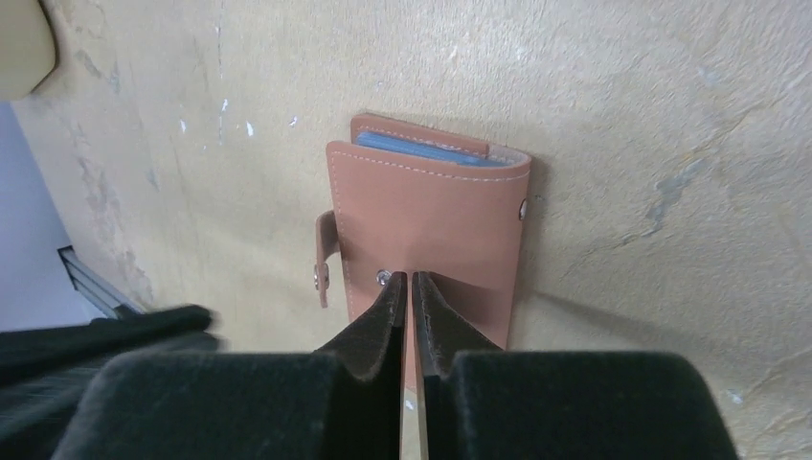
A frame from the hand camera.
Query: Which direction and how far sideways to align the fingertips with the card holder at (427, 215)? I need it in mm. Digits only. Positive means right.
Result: 6
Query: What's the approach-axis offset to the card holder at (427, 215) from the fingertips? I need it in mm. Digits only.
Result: 10
